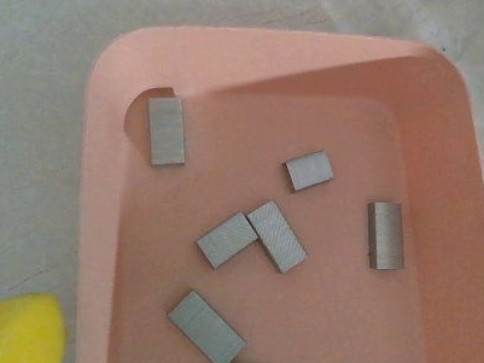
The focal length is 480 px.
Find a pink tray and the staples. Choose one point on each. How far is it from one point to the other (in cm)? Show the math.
Pink tray: at (94, 247), depth ≈ 14.6 cm
Staples: at (279, 236), depth ≈ 18.0 cm
Difference across the image ≈ 5.6 cm
Depth difference = 18.0 − 14.6 = 3.4 cm
Straight-line distance = √(difference across the image² + depth difference²) = √(5.6² + 3.4²) = 6.6 cm
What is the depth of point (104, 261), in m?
0.156
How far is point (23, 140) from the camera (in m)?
0.169
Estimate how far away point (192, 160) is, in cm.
18.2
